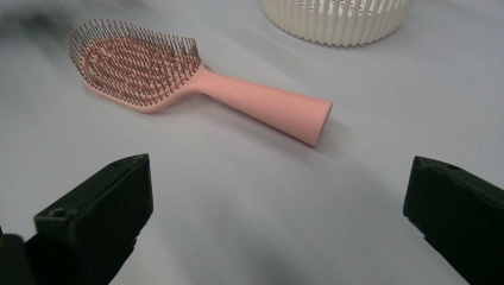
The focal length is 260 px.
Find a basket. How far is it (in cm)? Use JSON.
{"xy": [338, 20], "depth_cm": 21.1}
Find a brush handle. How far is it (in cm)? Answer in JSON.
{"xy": [268, 107], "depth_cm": 16.8}
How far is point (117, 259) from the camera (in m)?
0.068
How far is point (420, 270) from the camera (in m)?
0.127
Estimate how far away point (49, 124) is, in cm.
21.1
